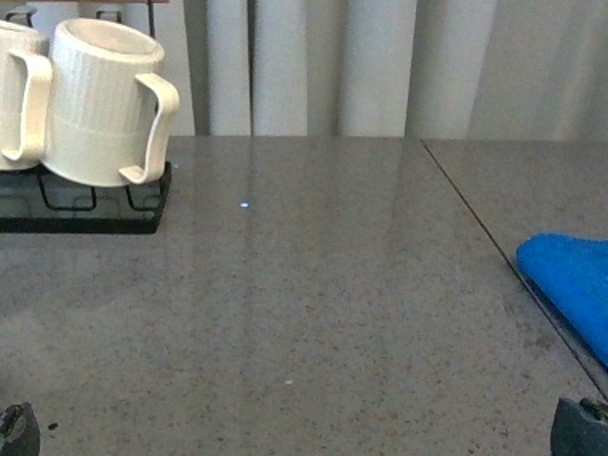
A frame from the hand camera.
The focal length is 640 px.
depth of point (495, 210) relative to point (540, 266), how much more roughly 0.133 m
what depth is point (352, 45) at roughly 0.741 m
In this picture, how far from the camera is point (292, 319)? roughly 0.407 m
